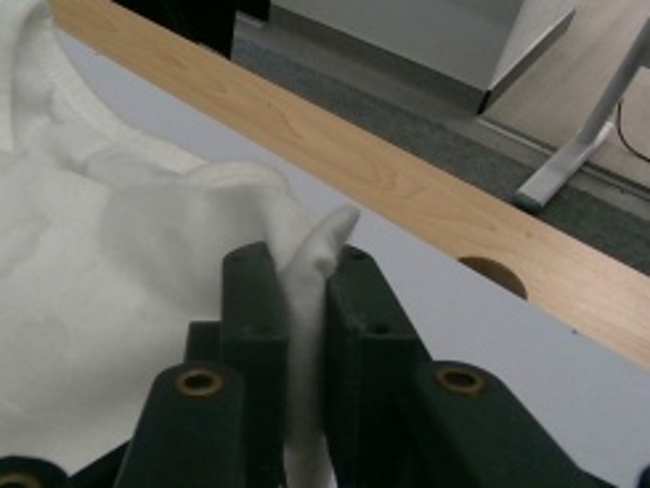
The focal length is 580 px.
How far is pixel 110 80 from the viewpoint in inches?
16.80

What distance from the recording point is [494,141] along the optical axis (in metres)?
1.612

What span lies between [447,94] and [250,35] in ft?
2.071

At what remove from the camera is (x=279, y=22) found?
72.15 inches

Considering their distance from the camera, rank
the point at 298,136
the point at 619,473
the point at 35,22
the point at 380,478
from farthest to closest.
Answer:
the point at 298,136
the point at 619,473
the point at 35,22
the point at 380,478

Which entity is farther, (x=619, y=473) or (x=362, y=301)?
(x=619, y=473)

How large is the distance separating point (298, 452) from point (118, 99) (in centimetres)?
38.0

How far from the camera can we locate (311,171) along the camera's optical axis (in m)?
0.422

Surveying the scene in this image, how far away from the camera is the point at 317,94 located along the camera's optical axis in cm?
164.2

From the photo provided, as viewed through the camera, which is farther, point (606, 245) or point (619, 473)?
point (606, 245)

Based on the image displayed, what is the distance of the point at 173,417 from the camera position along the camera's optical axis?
0.062m

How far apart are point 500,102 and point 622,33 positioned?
784 millimetres

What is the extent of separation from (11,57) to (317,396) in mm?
142

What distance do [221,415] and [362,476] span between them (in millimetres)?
27

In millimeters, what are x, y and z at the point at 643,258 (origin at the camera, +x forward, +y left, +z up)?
(1384, -695, -34)

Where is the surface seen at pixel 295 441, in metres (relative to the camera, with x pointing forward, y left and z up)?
(0.093, 0.005, -0.032)

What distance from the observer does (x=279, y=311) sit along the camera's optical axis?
3.32 inches

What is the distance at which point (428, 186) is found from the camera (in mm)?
430

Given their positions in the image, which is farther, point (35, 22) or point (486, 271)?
point (486, 271)

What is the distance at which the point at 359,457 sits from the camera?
0.079 metres

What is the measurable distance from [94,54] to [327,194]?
239 mm

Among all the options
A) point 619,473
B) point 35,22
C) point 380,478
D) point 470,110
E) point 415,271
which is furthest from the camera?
point 470,110

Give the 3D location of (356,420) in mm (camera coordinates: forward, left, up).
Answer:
(79, -4, -24)
